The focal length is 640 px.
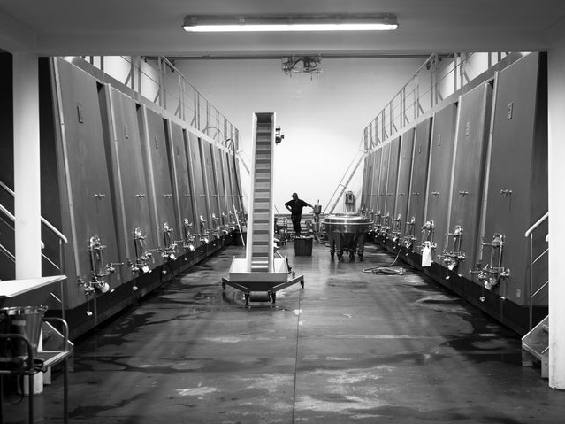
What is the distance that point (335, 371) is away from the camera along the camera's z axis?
5921 mm

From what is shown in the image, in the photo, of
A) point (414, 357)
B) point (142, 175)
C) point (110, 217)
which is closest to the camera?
point (414, 357)

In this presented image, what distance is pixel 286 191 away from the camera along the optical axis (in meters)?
24.6

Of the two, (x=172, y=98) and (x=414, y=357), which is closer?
(x=414, y=357)

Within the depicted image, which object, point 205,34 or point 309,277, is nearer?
point 205,34

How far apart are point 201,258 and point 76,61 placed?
9.31 meters

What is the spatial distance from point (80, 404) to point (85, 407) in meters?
0.11

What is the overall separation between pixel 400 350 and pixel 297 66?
18529 millimetres

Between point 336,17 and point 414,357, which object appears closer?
point 336,17

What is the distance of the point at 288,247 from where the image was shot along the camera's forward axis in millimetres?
20266

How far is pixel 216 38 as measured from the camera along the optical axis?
556cm

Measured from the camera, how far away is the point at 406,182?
14.0 meters

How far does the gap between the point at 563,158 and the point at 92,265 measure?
4.87m

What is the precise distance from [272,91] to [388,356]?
1946 centimetres

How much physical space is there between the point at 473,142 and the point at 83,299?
5180 mm

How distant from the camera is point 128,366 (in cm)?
621

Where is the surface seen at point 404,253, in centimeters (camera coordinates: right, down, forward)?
(297, 101, 1556)

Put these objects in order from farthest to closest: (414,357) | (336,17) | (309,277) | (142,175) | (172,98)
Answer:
1. (172,98)
2. (309,277)
3. (142,175)
4. (414,357)
5. (336,17)

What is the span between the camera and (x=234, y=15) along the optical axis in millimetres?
5091

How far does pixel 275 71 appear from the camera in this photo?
2485 centimetres

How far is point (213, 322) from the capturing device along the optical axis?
836 centimetres

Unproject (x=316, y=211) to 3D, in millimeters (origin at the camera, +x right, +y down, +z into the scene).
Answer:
(1213, -31, 22558)

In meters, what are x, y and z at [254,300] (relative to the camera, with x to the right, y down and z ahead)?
(-0.44, 1.38, 10.03)
